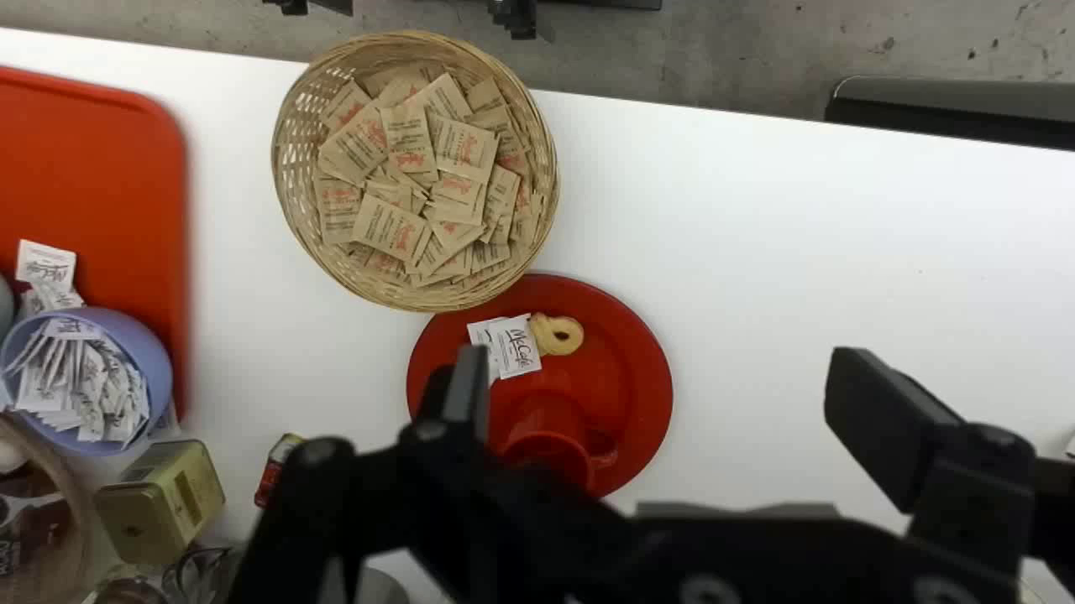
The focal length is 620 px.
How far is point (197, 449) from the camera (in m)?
0.665
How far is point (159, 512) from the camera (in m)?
0.604
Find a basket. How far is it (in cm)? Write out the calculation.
Position in the image: (374, 53)
Opposite edges: (277, 189), (555, 155)
Size in pixels = sqrt((555 - 277)**2 + (189 - 155)**2) = 280 px
Real size ~ 22.0 cm
Depth = focal length * real size / size in pixels = 620 * 22.0 / 280 = 48.7 cm
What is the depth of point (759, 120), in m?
0.517
